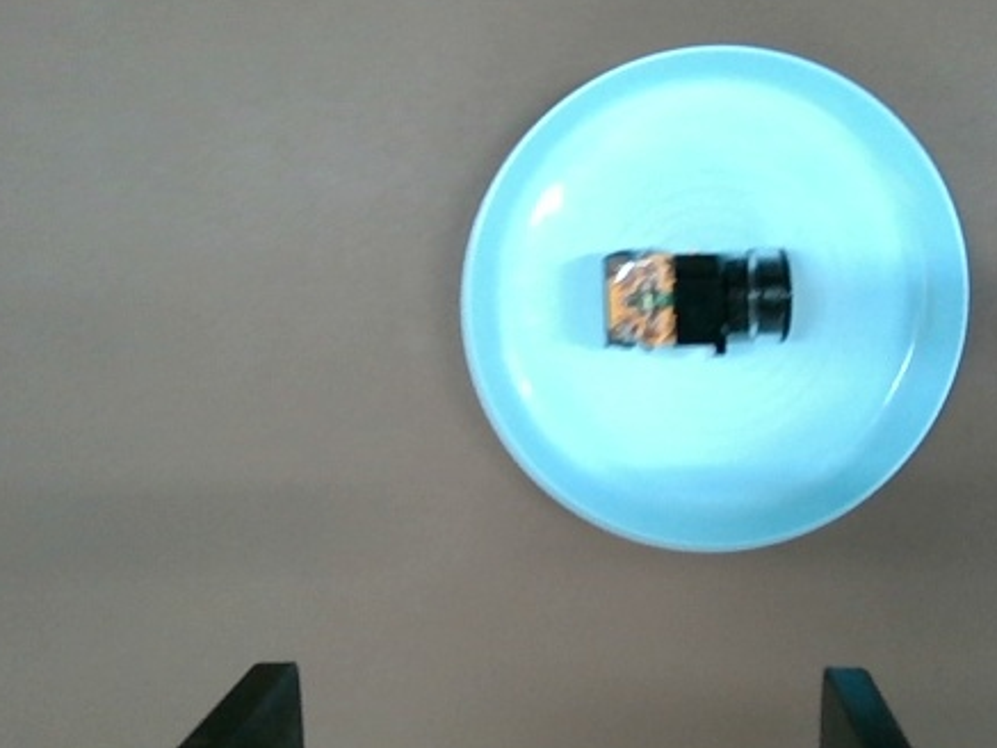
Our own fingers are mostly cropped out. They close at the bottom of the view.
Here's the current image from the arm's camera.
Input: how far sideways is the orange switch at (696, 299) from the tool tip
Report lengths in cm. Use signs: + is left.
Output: -3.8
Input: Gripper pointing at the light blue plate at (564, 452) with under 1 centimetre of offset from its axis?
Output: no
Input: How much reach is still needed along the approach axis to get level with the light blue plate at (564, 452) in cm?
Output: 18.2
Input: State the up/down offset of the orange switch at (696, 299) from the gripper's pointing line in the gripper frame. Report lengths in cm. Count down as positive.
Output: -7.8
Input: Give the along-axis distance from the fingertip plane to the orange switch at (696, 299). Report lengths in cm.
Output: 15.5
